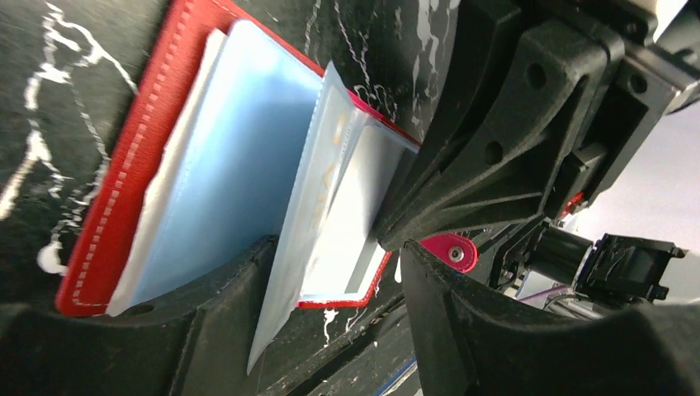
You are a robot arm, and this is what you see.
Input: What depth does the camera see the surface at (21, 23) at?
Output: Looks like 8.1 cm.
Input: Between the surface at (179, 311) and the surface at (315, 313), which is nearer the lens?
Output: The closer one is the surface at (179, 311).
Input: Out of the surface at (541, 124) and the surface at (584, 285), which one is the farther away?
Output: The surface at (584, 285), it's more distant.
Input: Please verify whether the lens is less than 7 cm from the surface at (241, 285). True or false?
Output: False.
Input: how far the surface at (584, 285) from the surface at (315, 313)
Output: That's roughly 36.1 cm.
